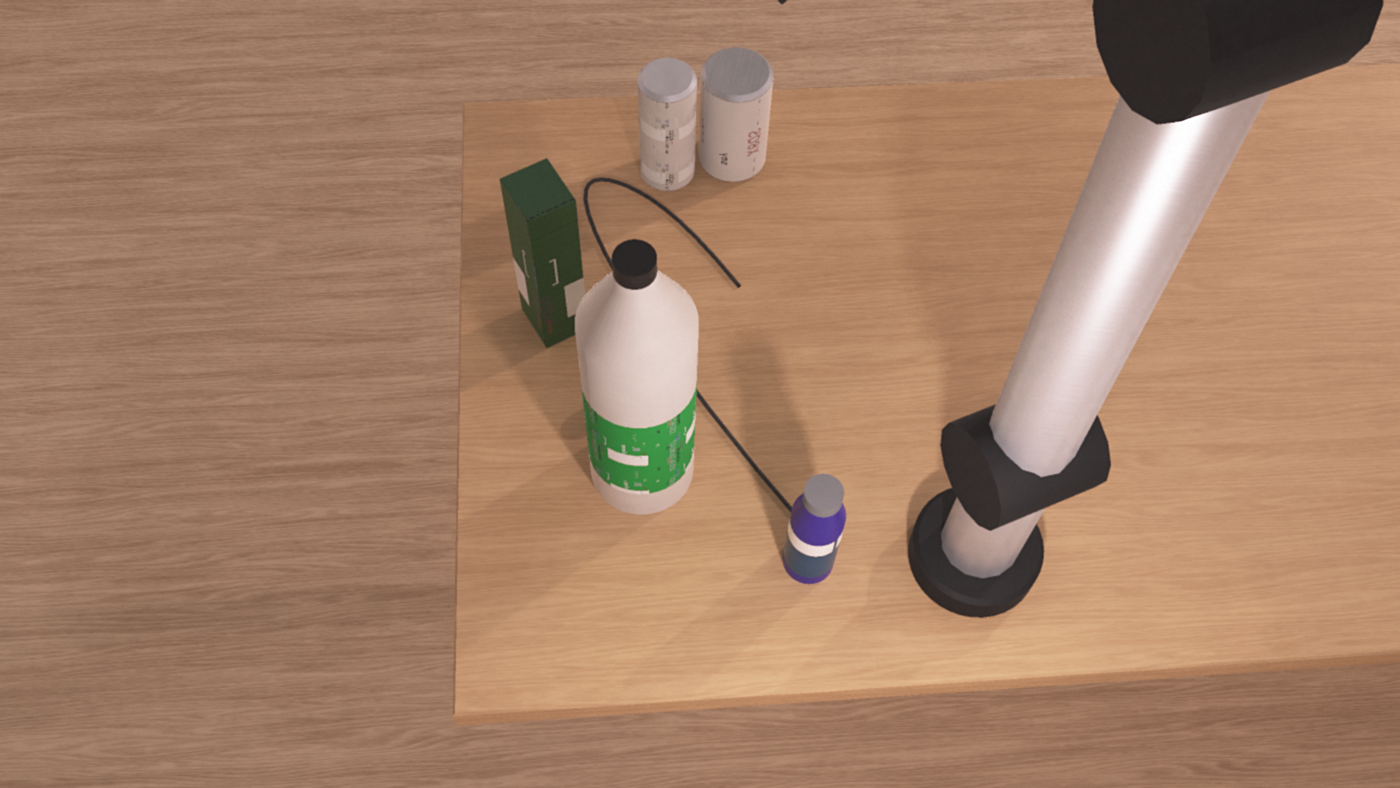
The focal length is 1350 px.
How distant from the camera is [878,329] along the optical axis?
4.041 feet

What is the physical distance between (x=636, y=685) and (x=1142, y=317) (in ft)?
1.661

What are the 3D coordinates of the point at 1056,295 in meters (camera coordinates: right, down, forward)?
(0.203, -0.056, 0.768)

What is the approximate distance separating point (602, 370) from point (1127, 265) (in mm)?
377

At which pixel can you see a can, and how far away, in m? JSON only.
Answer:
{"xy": [734, 113], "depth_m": 1.221}

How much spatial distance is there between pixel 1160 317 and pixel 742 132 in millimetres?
422

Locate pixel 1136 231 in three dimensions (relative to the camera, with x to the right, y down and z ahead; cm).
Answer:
(22.2, -8.3, 68.6)

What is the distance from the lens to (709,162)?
1.296 meters

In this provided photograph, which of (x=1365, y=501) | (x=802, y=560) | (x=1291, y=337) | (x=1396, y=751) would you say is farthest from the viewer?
(x=1396, y=751)

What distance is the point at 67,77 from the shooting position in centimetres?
215.0

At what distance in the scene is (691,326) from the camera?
944 mm

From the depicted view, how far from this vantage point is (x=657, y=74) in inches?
47.28

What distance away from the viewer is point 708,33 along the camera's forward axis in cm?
222.6

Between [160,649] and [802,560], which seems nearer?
[802,560]

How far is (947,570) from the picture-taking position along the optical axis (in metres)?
1.079

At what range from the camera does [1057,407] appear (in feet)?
2.754

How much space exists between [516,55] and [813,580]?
1.357 metres

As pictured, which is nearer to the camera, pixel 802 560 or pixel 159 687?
pixel 802 560
